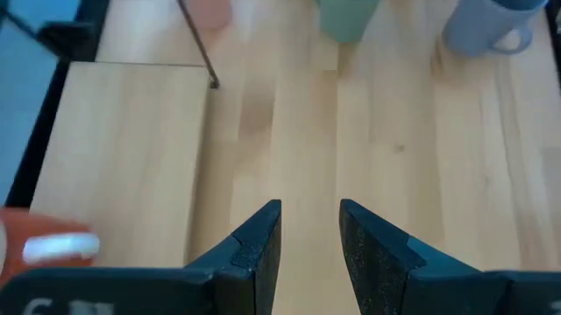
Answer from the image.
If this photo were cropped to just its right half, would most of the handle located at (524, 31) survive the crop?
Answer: yes
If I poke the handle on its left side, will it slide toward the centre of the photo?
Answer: no
